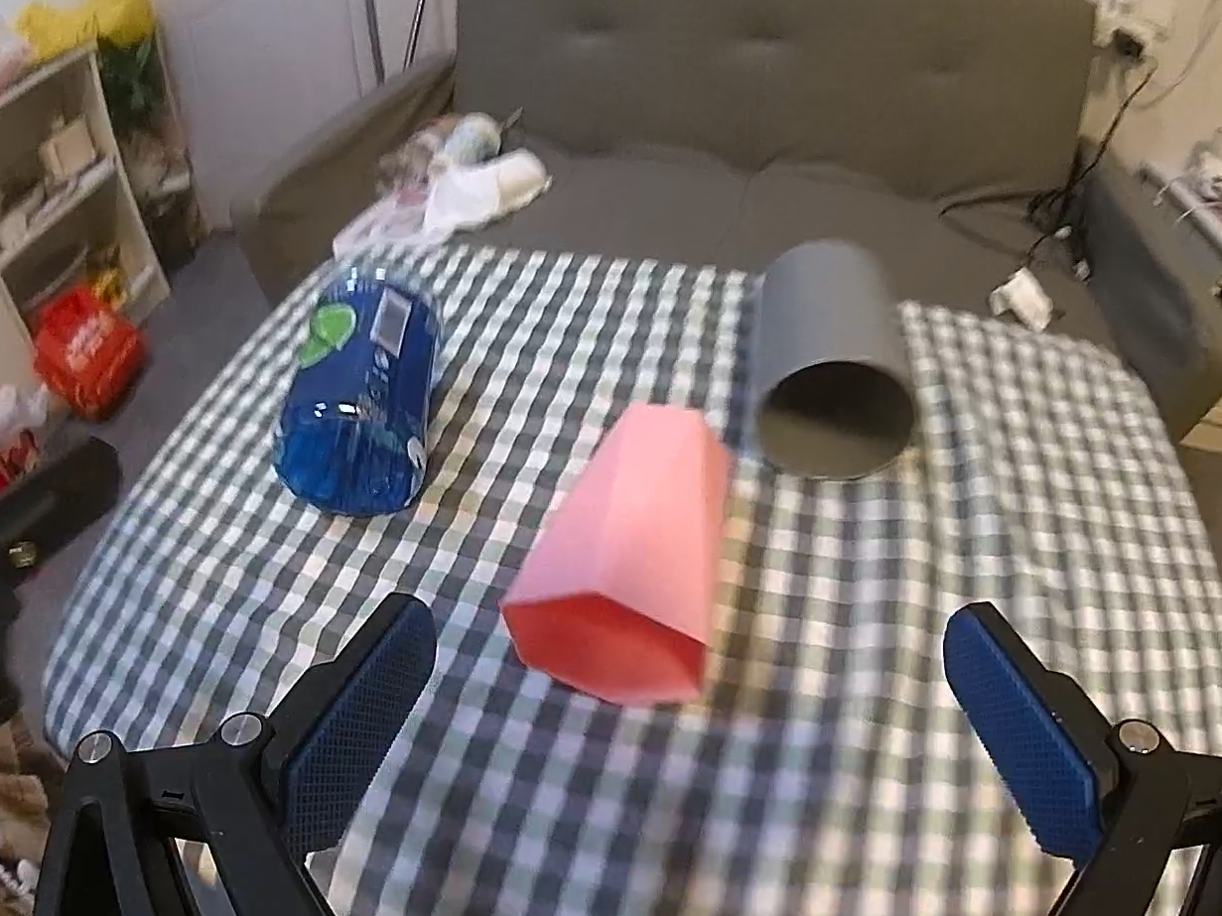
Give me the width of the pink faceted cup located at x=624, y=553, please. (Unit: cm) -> 5.7 centimeters
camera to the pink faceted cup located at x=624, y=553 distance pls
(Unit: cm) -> 16.9 centimeters
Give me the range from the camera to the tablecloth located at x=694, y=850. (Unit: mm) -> 160 millimeters
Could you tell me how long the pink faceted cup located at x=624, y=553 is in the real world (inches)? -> 4.2 inches
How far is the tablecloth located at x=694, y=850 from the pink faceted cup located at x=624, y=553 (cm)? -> 10.1 centimeters
